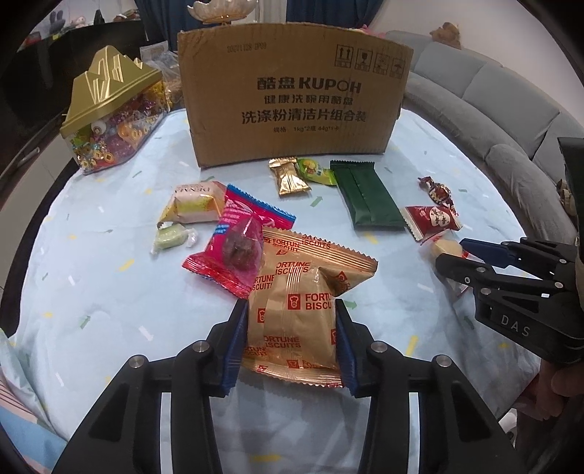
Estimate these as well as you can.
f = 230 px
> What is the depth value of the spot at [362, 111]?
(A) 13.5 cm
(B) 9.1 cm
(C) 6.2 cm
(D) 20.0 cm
(D) 20.0 cm
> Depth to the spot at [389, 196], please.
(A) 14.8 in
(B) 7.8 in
(B) 7.8 in
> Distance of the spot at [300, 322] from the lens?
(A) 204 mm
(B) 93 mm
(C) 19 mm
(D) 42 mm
(B) 93 mm
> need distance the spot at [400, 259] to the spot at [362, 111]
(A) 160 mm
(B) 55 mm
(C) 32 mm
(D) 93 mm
(A) 160 mm
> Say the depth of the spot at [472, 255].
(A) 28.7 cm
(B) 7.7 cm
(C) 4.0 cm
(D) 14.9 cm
(D) 14.9 cm
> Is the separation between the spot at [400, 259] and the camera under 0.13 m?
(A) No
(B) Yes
(A) No
